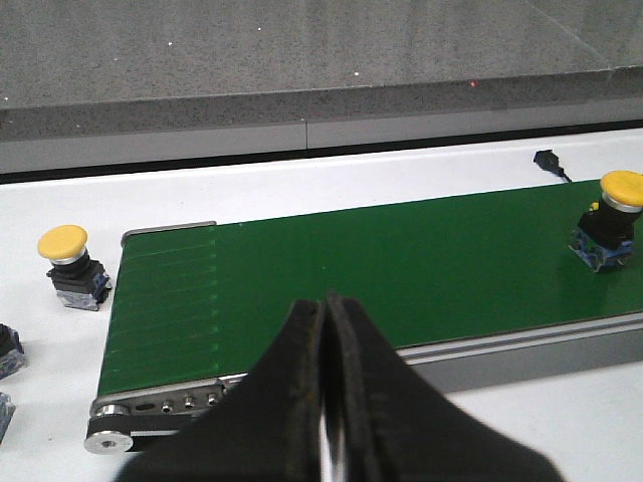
Between the spot at pixel 505,227 and the spot at pixel 82,424, the greater distance from the camera belongs to the spot at pixel 505,227.
The depth of the spot at pixel 247,304 is 37 cm.
The picture puts the spot at pixel 211,351 at a depth of 34 cm.
Measured in 3D, the distance from the spot at pixel 247,304 to the spot at pixel 426,258 is 15 cm.
The z-distance from the camera to the spot at pixel 426,258 is 40 cm.
Measured in 3D, the distance from the spot at pixel 505,227 to the spot at pixel 82,424 is 37 cm.
From where the picture was taken, the spot at pixel 276,294 is about 37 cm away.
